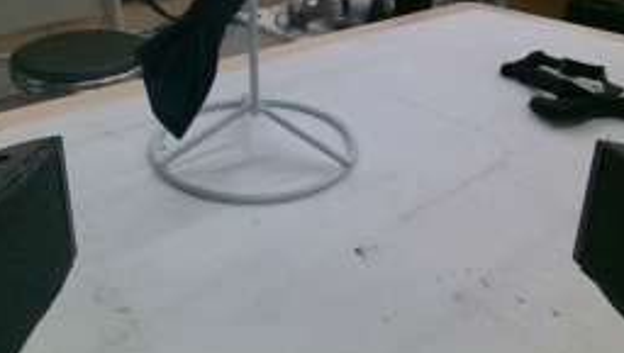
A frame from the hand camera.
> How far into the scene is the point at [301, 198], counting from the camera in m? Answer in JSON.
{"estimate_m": 0.309}
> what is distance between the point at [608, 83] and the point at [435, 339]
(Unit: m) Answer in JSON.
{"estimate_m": 0.327}
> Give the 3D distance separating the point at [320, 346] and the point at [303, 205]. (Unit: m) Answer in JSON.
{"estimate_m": 0.098}
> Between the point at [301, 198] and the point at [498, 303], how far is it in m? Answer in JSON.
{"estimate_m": 0.116}
